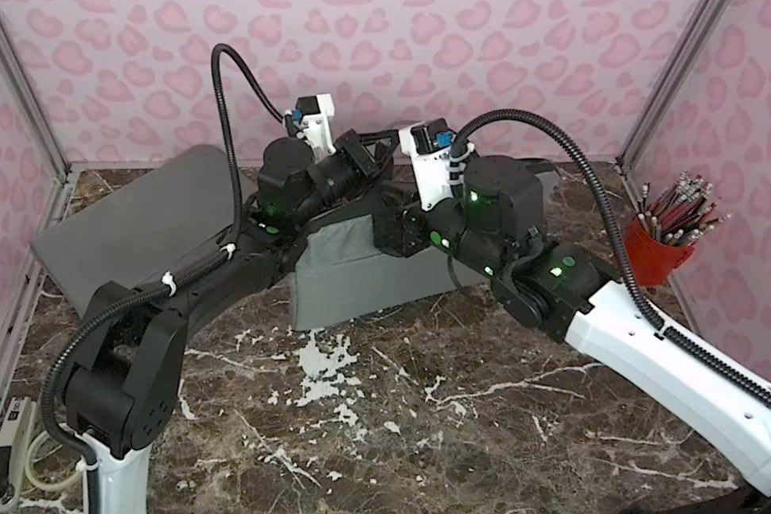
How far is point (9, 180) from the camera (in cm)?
110.6
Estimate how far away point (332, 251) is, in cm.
78.2
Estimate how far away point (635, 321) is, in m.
0.500
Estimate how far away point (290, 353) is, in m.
0.966
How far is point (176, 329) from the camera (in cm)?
51.2
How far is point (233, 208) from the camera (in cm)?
69.3
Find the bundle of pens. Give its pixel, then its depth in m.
(687, 193), 0.934 m
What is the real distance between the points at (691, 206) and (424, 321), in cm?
46.2
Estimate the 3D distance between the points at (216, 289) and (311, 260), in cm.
21.5
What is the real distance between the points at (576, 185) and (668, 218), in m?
0.241
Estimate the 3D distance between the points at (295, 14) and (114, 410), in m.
0.738
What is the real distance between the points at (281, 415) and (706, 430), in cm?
58.3
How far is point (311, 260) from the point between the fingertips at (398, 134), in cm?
21.4
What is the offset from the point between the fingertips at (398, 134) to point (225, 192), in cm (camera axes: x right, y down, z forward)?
-22.0, 8.5, -12.8
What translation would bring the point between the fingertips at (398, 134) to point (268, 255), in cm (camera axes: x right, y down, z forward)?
-16.9, 15.8, -14.8
